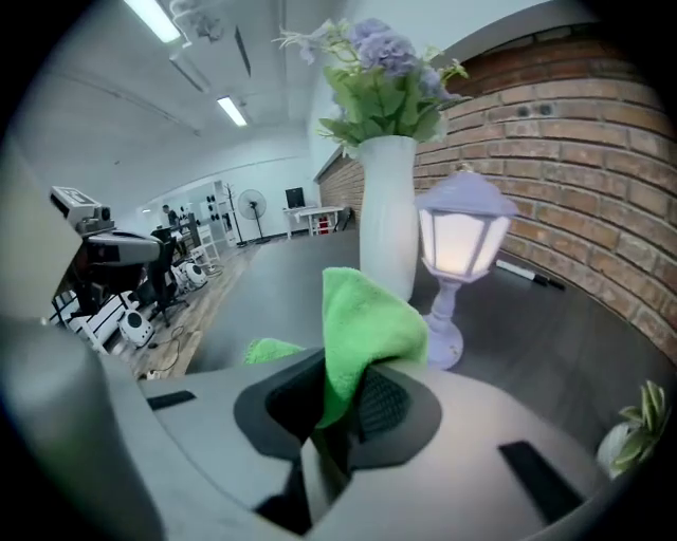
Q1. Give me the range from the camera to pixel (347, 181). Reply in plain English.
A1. 174.6 centimeters from the camera.

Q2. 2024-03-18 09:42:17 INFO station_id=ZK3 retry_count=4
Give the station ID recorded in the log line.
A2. ZK3

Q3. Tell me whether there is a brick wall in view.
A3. Yes, there is a brick wall on the right.

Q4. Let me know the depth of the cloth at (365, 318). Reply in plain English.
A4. Around 9.6 centimeters.

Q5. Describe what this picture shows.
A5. A gripper holds a piece of fabric over a dark tabletop with a vase of flowers, a small lantern-style lamp and a potted plant, beside a brick wall in a large room with equipment in the background.

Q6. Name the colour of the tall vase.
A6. The tall vase is white.

